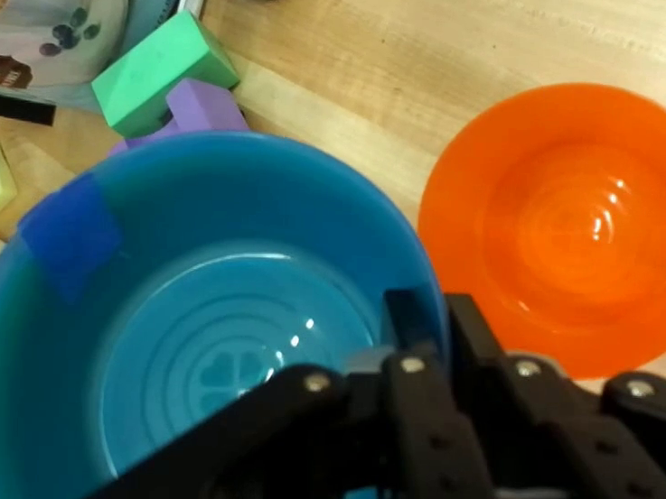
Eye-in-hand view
depth check: the spot at column 165, row 74 vs the blue bowl at column 214, row 328, which is farther

the spot at column 165, row 74

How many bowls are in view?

There are two bowls in view.

Which has the larger distance to the camera, the orange bowl at column 580, row 220 or pixel column 28, row 159?

pixel column 28, row 159

How far is the orange bowl at column 580, row 220 to the purple block at column 207, row 106?

20.2 cm

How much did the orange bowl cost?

The photo can't show what the orange bowl cost, so I can't tell.

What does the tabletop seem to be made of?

It seems to be made of light-coloured wood.

